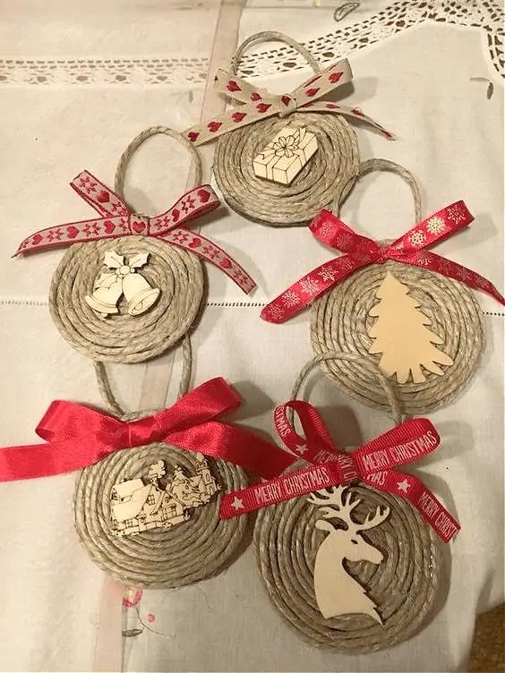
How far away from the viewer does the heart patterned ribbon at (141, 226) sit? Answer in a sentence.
In this image, the depth of the heart patterned ribbon at (141, 226) is roughly 20.7 inches.
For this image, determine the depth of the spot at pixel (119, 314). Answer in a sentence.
The depth of the spot at pixel (119, 314) is 20.0 inches.
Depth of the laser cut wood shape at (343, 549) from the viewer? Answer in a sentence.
The laser cut wood shape at (343, 549) appears at a camera distance of 17.8 inches.
